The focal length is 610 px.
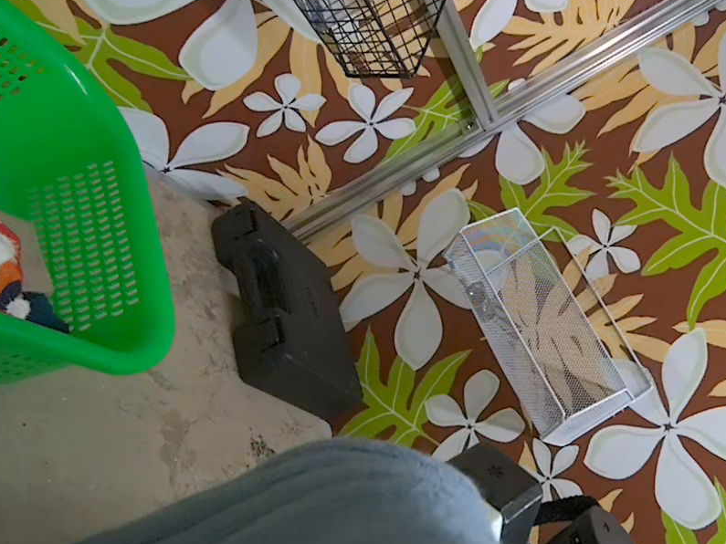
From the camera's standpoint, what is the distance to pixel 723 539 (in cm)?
64.2

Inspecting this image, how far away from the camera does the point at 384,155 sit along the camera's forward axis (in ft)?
3.163

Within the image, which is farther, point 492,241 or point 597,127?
point 597,127

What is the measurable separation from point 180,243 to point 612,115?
0.606 metres

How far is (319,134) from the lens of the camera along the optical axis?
2.907 feet

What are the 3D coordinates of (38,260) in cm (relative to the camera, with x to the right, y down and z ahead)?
(-23.1, -0.5, 53.1)

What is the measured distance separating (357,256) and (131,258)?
0.512 m

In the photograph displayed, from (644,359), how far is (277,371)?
458mm

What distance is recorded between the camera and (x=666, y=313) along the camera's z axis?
0.748 m

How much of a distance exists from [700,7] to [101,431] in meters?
0.906

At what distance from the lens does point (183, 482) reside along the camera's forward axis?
571mm

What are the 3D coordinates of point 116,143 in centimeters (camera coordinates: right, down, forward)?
(-18.7, -9.4, 56.2)

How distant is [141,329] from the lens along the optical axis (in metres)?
0.476

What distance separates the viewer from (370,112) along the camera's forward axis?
0.877m

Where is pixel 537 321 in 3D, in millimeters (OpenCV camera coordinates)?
(244, 64, 821)

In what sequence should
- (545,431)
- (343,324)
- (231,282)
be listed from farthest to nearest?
(343,324)
(231,282)
(545,431)

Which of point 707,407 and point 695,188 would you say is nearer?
point 707,407

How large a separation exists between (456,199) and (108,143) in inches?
20.26

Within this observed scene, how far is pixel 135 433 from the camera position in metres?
0.554

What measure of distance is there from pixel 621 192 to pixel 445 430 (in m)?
0.404

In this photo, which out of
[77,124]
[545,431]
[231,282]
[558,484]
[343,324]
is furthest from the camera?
[343,324]

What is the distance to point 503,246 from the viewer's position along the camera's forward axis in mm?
814

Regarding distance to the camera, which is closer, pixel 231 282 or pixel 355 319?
pixel 231 282
